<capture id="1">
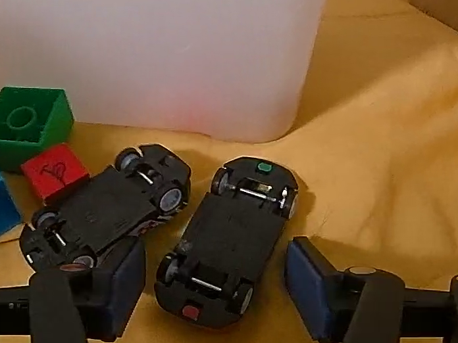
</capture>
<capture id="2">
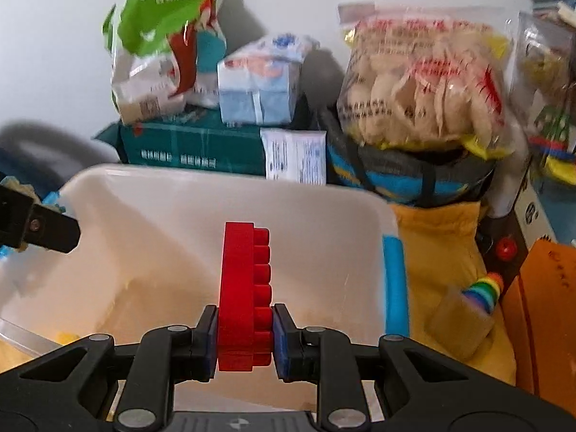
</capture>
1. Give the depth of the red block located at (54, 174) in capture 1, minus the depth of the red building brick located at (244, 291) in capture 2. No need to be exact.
40 mm
